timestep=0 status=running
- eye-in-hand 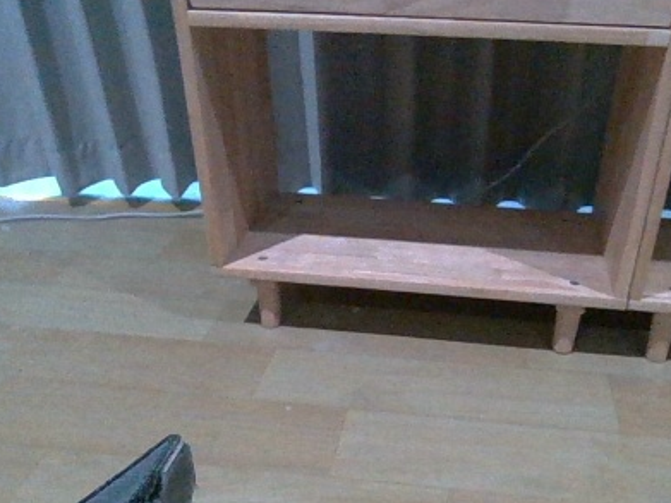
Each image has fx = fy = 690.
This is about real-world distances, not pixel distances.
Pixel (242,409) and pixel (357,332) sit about 236 millimeters from each other.
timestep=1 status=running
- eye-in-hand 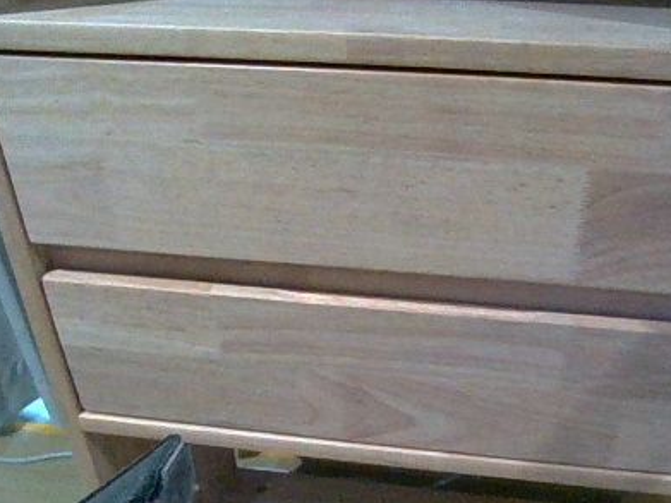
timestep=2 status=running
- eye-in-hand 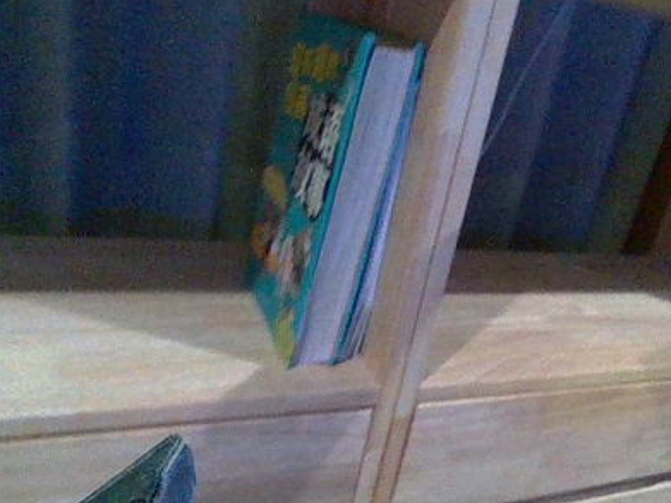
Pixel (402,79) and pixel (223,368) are 243 millimeters apart.
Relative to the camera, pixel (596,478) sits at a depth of 676 millimeters.
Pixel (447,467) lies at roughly 585 millimeters from the camera.
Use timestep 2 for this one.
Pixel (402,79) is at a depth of 465 millimeters.
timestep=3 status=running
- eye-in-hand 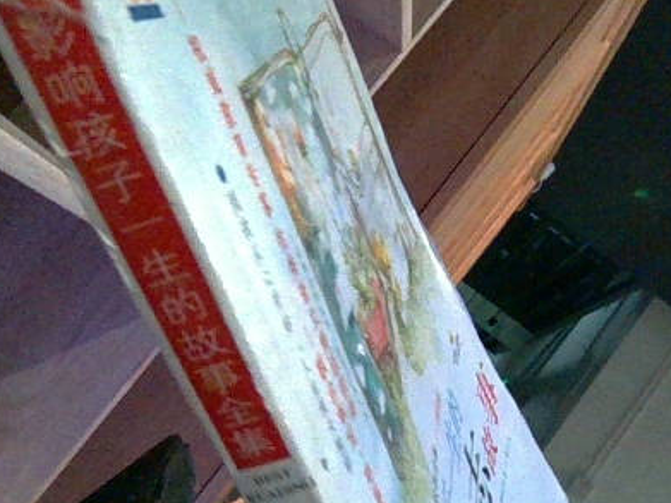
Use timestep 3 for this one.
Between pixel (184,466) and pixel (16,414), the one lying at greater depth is pixel (16,414).
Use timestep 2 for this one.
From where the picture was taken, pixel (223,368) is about 515 millimeters away.
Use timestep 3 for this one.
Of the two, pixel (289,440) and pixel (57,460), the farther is pixel (57,460).
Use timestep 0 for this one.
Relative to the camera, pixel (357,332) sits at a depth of 1065 millimeters.
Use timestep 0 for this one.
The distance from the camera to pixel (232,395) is 936 millimeters.
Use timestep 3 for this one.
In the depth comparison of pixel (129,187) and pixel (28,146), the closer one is pixel (129,187).
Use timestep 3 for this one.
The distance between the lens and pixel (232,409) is 91 millimeters.
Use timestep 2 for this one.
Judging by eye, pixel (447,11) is 445 millimeters from the camera.
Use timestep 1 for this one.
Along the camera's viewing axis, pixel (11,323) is 1170 millimeters out.
